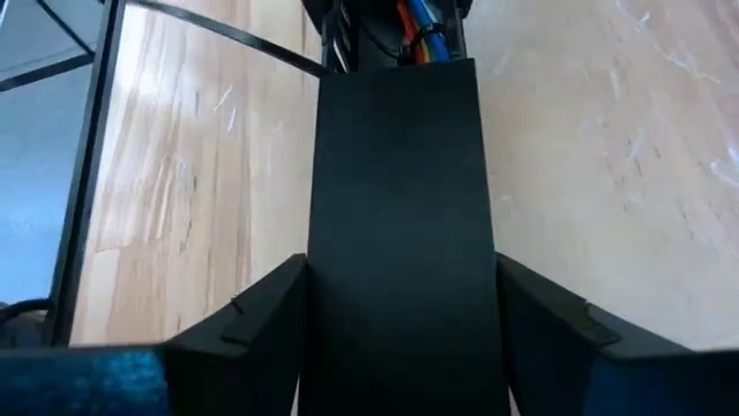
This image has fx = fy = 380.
Is pixel x=355, y=84 nearer to the camera than pixel x=419, y=361, or the other way round?
Answer: pixel x=419, y=361
Farther one, pixel x=512, y=43 or pixel x=430, y=242?
Answer: pixel x=512, y=43
How much further from the lens than the cover near x=401, y=220 is pixel x=141, y=30 (cm)? A rough figure will do. Leave out the unit.
Answer: 16
Camera-to-pixel x=383, y=102 range (cm)? A rough figure will do. Leave out the unit.
Answer: 11
Camera-to-pixel x=315, y=197 range (cm)? A rough figure will do. Leave out the unit.
Answer: 10
How far do you reckon pixel x=355, y=84 is from the cover near x=401, y=220 (cm)? A rough figure will do. Leave out the unit.
Answer: 5
